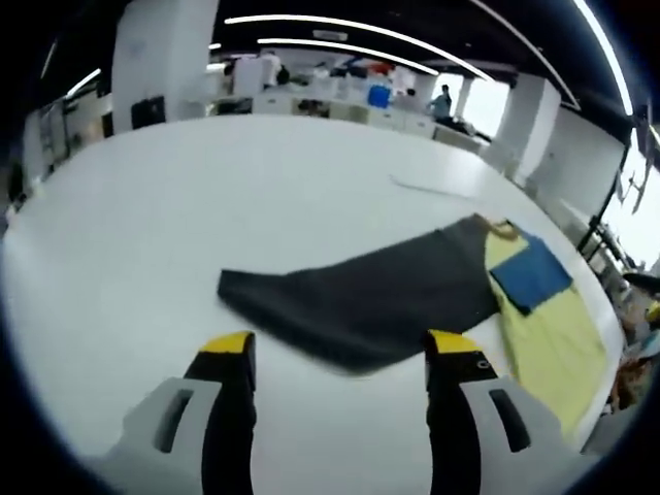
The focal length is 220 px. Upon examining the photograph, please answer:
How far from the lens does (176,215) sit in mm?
234

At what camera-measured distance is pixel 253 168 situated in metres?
0.362

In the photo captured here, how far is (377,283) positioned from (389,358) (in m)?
0.076

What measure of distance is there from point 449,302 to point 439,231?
129 mm

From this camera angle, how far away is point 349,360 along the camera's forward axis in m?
0.145

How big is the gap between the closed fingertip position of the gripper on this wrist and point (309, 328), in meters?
0.040

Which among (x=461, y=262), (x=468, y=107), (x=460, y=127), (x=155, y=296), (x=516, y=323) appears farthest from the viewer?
(x=468, y=107)

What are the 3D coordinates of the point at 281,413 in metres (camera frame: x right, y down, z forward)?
(-0.038, 0.111, 0.108)

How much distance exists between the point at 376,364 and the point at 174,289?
187mm

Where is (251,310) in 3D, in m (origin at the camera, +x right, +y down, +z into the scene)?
(-0.070, 0.054, 0.159)

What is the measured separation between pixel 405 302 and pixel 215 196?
0.934ft

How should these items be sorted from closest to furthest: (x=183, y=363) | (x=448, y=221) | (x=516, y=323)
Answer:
(x=183, y=363) < (x=516, y=323) < (x=448, y=221)

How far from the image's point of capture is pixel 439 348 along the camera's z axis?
87 millimetres

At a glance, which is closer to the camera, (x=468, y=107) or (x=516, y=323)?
(x=516, y=323)

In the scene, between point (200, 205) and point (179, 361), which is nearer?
point (179, 361)

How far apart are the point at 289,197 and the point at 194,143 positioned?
0.404 meters

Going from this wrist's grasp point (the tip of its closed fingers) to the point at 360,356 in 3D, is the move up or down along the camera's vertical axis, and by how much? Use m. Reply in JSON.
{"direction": "down", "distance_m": 0.034}

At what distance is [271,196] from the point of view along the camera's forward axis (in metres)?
0.297

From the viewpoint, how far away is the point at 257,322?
0.512 feet

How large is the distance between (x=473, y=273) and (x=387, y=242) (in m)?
0.120

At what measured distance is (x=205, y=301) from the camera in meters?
0.158

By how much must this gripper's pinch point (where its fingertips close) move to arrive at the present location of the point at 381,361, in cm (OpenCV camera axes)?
(3.5, 4.0, 2.3)

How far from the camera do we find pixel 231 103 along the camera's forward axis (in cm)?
222.9

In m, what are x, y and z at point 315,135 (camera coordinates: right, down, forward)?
(-0.069, -0.313, 0.583)

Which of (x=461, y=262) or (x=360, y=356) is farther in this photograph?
(x=461, y=262)

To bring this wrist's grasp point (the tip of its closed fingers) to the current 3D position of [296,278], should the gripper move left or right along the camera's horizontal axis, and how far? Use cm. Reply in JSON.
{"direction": "left", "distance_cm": 3.5}

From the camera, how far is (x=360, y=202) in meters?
0.320
